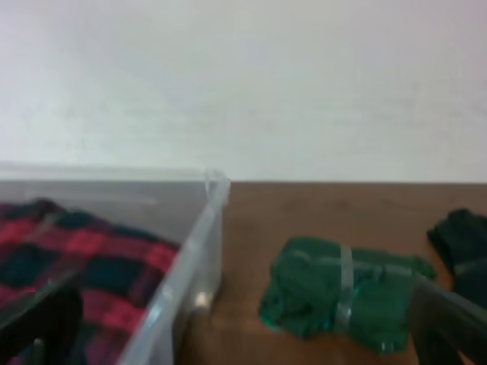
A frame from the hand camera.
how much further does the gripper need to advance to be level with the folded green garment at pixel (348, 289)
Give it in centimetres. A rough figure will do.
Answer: 18 centimetres.
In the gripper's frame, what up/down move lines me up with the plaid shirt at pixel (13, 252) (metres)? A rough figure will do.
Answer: Down: 0.12 metres.
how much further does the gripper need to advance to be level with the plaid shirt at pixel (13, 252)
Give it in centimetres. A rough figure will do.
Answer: 18 centimetres.
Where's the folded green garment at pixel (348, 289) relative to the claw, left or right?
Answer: Right.
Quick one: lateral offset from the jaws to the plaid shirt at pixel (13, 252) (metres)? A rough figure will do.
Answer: Left: 0.22 metres.
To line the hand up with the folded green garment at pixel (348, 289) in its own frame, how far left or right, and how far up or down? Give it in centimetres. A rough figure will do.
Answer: Right: 10 centimetres and down: 16 centimetres.
